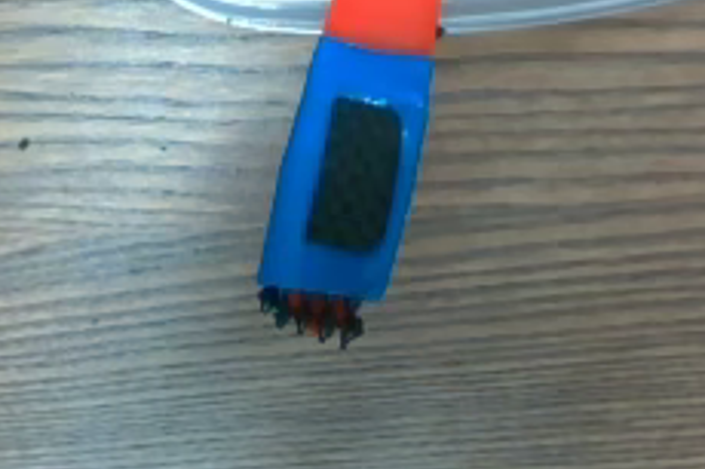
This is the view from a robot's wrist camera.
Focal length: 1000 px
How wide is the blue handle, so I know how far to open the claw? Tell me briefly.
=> Just about 22 mm.
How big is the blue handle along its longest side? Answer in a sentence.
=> It's 43 mm long.
